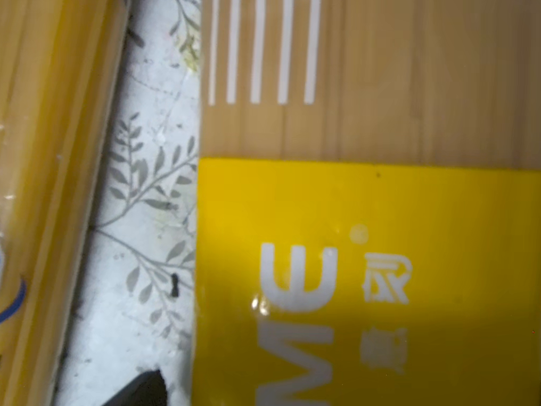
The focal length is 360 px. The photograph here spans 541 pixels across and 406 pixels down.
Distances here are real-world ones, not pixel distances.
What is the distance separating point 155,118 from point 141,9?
28 mm

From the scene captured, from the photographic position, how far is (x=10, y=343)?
10.5 centimetres

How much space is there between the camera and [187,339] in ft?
0.362

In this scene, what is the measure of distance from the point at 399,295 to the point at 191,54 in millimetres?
81

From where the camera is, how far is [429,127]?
66 millimetres

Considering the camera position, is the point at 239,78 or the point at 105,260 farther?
the point at 105,260

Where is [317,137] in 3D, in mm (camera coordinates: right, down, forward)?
(10, -12, 71)

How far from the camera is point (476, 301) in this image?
63 millimetres

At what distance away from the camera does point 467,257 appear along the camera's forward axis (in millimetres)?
63

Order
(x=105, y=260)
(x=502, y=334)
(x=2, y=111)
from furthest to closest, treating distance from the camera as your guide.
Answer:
(x=105, y=260), (x=2, y=111), (x=502, y=334)

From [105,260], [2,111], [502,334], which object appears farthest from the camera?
[105,260]

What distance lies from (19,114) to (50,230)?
0.027 meters

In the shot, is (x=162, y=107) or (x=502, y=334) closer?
(x=502, y=334)

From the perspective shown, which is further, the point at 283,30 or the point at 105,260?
the point at 105,260

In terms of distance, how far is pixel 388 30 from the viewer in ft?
0.218

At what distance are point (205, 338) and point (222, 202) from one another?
0.088ft

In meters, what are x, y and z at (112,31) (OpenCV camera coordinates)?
(-0.039, -0.041, 0.099)

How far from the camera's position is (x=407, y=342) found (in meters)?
0.067

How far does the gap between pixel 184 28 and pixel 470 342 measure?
0.101m

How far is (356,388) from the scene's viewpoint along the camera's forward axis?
2.75 inches

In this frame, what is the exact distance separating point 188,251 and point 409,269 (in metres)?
0.065

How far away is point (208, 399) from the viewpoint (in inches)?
3.15

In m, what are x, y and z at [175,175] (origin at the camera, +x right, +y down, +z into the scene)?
(-0.025, -0.007, 0.107)
